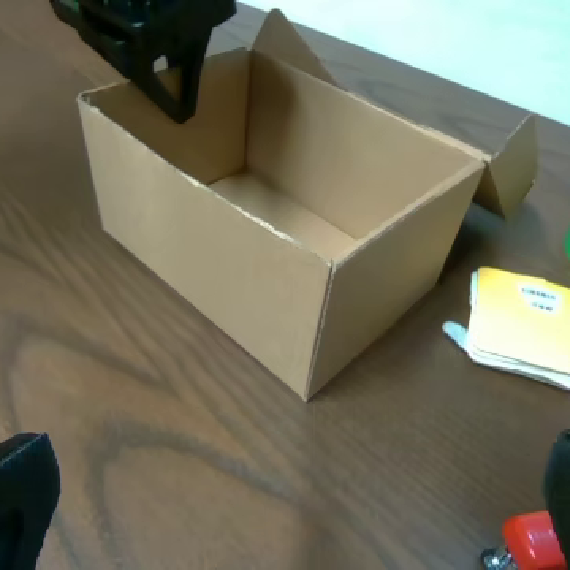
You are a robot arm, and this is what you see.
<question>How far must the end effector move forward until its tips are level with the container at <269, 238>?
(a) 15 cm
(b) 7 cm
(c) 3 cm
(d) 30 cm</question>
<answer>a</answer>
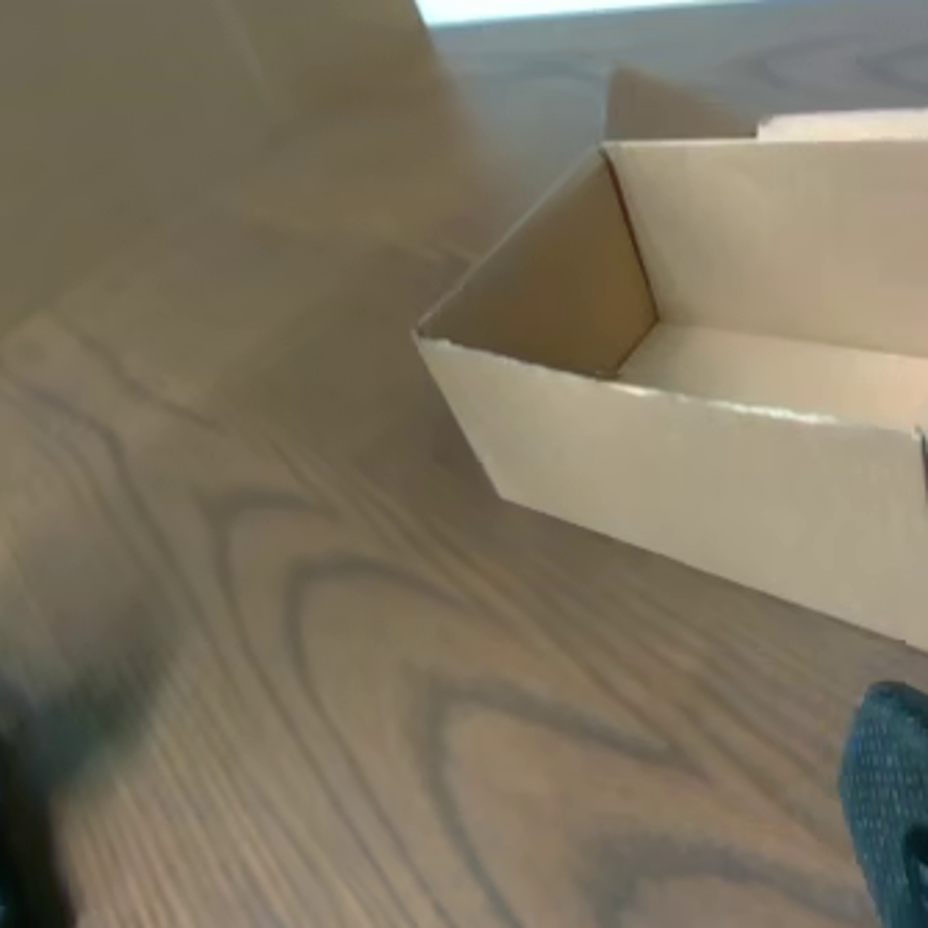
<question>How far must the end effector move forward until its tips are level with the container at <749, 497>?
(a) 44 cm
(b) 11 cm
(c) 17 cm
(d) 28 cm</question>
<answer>c</answer>
